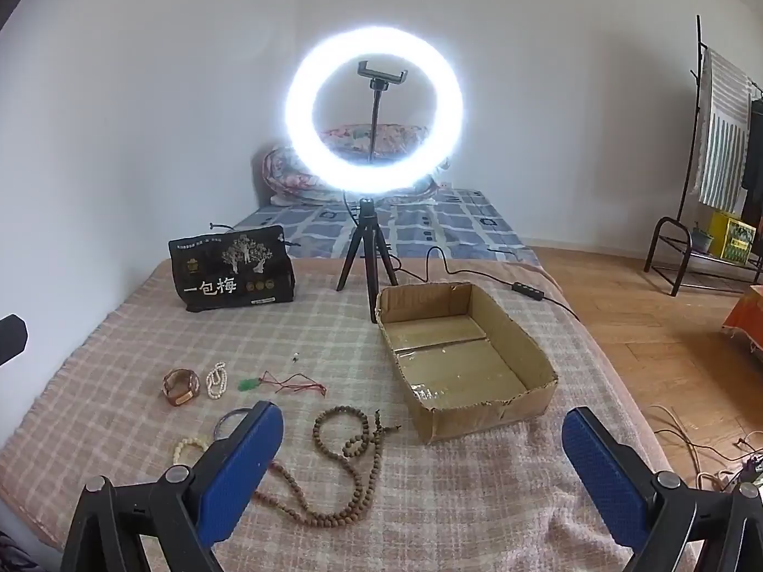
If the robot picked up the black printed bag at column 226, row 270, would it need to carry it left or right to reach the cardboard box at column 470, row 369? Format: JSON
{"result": "right"}

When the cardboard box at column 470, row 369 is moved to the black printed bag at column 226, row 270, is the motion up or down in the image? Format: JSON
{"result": "up"}

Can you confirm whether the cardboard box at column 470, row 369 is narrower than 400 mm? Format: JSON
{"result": true}

